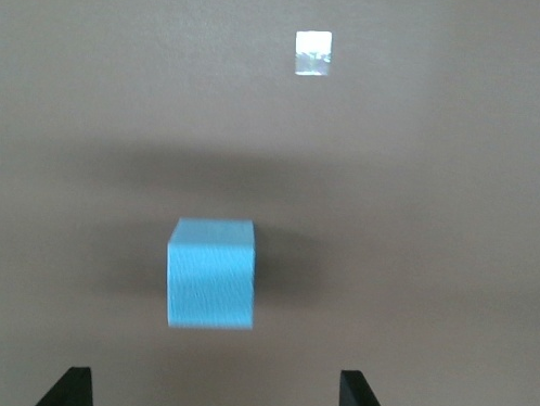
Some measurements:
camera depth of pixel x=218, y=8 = 300 millimeters
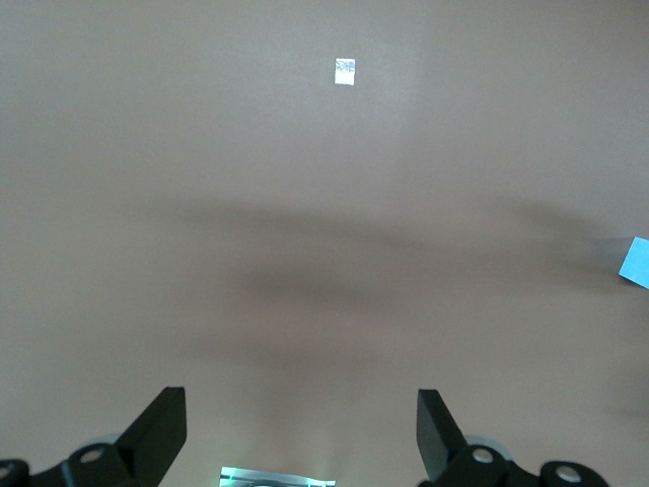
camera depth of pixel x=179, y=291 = 581 millimeters
